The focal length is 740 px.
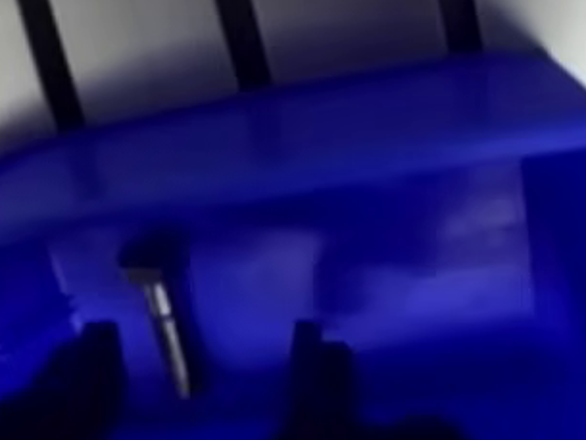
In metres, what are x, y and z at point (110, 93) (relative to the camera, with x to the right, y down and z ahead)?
(-0.046, -0.032, 0.180)

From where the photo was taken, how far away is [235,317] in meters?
0.20

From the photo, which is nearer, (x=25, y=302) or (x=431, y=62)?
(x=431, y=62)

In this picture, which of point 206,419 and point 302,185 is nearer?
point 302,185

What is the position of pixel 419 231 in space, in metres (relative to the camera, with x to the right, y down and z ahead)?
(0.031, 0.003, 0.182)

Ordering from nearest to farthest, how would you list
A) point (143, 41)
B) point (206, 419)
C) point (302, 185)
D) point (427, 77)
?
1. point (302, 185)
2. point (427, 77)
3. point (143, 41)
4. point (206, 419)

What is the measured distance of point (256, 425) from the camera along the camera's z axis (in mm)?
199

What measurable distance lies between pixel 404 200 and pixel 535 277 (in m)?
0.04

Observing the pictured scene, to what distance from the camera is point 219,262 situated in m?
0.19

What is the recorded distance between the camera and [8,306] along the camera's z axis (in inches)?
7.29

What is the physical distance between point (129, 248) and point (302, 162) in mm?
96

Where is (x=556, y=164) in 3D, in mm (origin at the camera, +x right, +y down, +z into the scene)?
(58, -13, 157)

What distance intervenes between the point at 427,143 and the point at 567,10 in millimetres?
81

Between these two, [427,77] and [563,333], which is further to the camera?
[563,333]

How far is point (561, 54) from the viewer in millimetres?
161

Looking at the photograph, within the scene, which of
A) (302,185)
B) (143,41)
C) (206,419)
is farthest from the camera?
(206,419)

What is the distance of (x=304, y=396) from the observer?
0.13m

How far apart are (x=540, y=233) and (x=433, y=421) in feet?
0.24

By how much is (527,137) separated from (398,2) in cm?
7.7

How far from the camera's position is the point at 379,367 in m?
0.20

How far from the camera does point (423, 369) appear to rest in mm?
193

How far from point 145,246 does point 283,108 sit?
0.205 ft

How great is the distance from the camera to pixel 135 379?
0.684 ft
